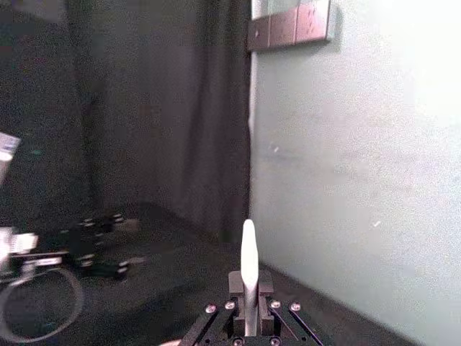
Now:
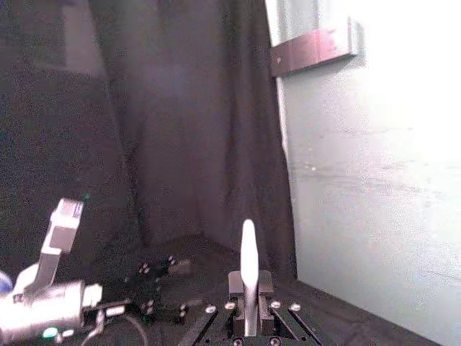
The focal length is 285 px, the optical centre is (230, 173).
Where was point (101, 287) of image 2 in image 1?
[36, 237]
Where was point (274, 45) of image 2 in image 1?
[253, 17]
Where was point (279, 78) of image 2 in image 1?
[254, 53]
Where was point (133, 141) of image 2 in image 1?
[92, 96]
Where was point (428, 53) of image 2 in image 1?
[398, 47]
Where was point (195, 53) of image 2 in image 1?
[170, 11]
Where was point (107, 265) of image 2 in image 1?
[50, 225]
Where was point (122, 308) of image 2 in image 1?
[56, 258]
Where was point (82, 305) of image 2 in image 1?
[11, 252]
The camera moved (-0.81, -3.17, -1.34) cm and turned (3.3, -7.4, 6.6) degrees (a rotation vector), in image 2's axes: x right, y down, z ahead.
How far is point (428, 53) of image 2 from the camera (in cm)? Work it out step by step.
Same point in image 1: (398, 47)
Lens distortion: small
With the camera's turn undone = (398, 47) rotated by (-3.3, 7.4, -6.6) degrees = (430, 35)
Disparity in y = 35 − 53 = -18 px
Pixels from centre = 35 − 173 = -138 px
Depth = (focal length × move down − pixels from centre × move ahead) ÷ disparity = (285 × (-3.17) − (-138) × (-1.34)) ÷ (-18) = (-903.45 − 184.92) ÷ (-18) = -1088.37 ÷ (-18) = 60.5 cm
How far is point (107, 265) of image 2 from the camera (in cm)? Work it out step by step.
Same point in image 1: (50, 225)
Lens distortion: small
With the camera's turn undone = (50, 225) rotated by (-3.3, 7.4, -6.6) degrees = (103, 255)
Disparity in y = 255 − 265 = -10 px
Pixels from centre = 255 − 173 = 82 px
Depth = (focal length × move down − pixels from centre × move ahead) ÷ disparity = (285 × (-3.17) − 82 × (-1.34)) ÷ (-10) = (-903.45 − (-109.88)) ÷ (-10) = -793.57 ÷ (-10) = 79.4 cm
